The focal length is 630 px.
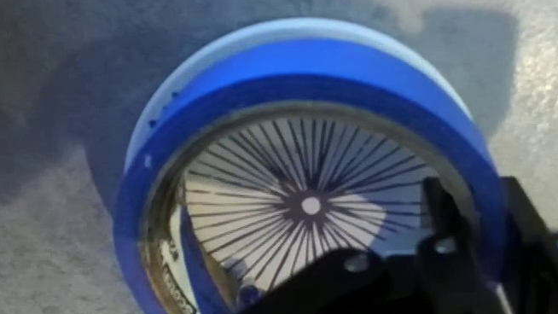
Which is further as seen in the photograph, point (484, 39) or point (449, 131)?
point (484, 39)

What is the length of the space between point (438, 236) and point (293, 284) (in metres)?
0.04

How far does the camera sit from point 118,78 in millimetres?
175

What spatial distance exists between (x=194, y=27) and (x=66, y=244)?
78mm

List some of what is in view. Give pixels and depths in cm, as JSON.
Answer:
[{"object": "cover", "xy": [310, 206], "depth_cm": 17.9}, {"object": "tape", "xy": [319, 61], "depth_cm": 13.8}]

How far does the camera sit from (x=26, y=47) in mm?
173

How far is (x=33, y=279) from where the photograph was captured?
0.20 metres

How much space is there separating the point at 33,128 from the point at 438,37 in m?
0.11

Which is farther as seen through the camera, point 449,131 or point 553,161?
point 553,161

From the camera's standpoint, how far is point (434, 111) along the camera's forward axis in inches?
5.22

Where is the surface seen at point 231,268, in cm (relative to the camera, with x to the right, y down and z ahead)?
(-1.4, 3.3, 18.8)

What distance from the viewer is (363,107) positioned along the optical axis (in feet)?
0.44

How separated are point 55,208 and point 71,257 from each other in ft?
0.06

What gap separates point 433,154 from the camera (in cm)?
13.7

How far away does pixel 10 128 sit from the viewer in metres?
0.18

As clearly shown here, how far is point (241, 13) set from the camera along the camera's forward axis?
0.17m

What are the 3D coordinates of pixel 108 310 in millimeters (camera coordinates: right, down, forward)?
(-53, 48, 205)
